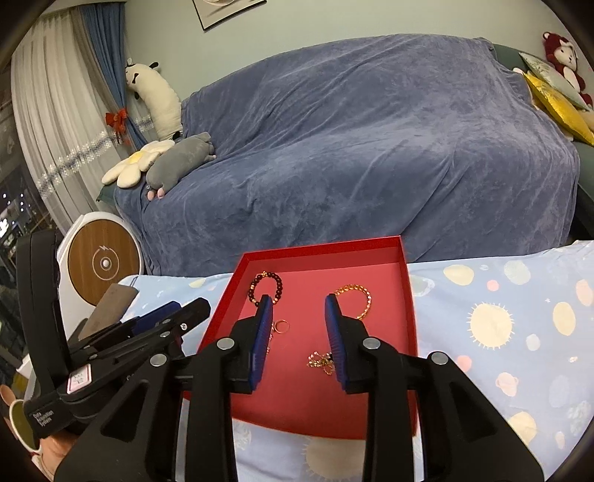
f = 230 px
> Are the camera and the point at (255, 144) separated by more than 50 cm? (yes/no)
Yes.
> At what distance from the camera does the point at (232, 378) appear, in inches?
2.4 in.
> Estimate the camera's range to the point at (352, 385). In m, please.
0.061 m.
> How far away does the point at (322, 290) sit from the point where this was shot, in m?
0.315 m.
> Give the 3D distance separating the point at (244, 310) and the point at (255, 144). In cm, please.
94.3 cm.
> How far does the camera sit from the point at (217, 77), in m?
1.201 m.
